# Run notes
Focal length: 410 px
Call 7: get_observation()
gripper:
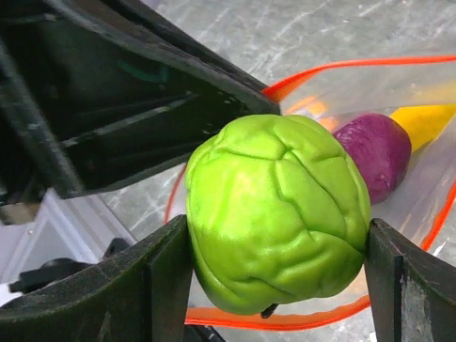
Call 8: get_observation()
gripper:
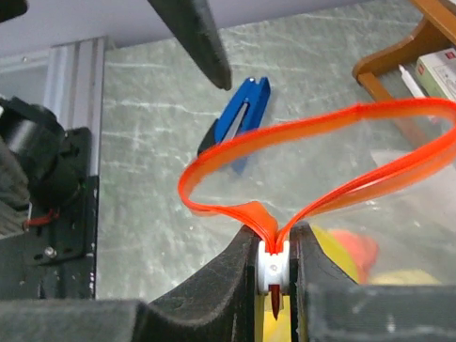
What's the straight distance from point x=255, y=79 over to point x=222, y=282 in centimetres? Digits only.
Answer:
56.9
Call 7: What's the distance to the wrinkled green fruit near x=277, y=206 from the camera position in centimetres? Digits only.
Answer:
11.5
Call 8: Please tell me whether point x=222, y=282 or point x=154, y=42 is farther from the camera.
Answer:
point x=154, y=42
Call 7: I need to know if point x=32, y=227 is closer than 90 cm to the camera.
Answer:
yep
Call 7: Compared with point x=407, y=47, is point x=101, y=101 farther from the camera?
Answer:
nope
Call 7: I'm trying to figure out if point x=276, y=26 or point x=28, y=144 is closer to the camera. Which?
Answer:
point x=28, y=144
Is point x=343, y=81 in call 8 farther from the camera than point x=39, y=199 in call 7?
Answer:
yep
